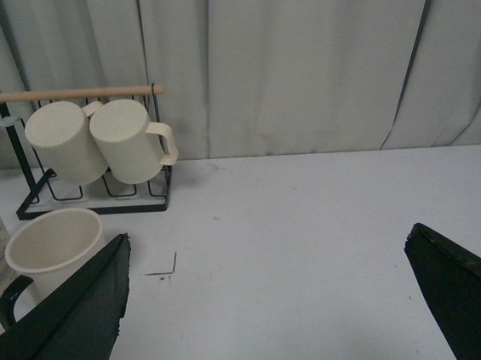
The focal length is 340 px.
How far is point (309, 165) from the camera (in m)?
0.623
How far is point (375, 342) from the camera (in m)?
0.336
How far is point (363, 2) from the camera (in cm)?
48.6
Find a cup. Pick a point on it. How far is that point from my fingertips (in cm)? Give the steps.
Where the fingertips would meet: pixel (253, 236), depth ~ 10.0 cm
Cup: pixel (123, 130), depth ~ 41.8 cm
Forward = object depth - fingertip depth = 41.8 - 10.0 = 31.8 cm
Right of the fingertips ~ -13.6 cm
Down from the fingertips ~ -5.9 cm
Total distance = sqrt(forward**2 + right**2 + down**2) = sqrt(31.8**2 + (-13.6)**2 + (-5.9)**2) = 35.1 cm
